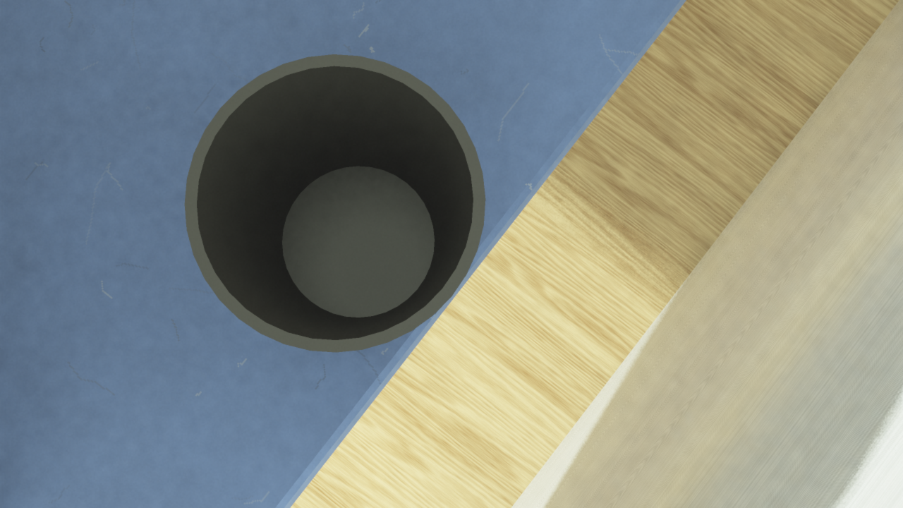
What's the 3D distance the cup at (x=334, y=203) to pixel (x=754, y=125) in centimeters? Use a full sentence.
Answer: Taking depth into account, the cup at (x=334, y=203) and pixel (x=754, y=125) are 67.3 centimeters apart.
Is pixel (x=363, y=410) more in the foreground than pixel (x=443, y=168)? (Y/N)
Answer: N.
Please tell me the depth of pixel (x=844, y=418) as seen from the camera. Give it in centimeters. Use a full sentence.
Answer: From where the picture was taken, pixel (x=844, y=418) is about 31.7 centimeters away.
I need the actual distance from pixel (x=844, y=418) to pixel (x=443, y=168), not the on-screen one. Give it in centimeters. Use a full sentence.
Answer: Between pixel (x=844, y=418) and pixel (x=443, y=168), the distance is 13.0 centimeters.
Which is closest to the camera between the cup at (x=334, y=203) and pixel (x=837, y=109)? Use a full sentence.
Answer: Of the cup at (x=334, y=203) and pixel (x=837, y=109), nearest the camera position is the cup at (x=334, y=203).
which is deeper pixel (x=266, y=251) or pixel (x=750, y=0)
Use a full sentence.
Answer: Of pixel (x=266, y=251) and pixel (x=750, y=0), the one farther from the camera is pixel (x=750, y=0).
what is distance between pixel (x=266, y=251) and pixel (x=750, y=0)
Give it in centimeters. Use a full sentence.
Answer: A straight line from pixel (x=266, y=251) to pixel (x=750, y=0) would be 72.8 centimeters long.
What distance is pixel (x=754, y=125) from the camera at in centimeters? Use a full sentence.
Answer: The camera depth at pixel (x=754, y=125) is 106.1 centimeters.
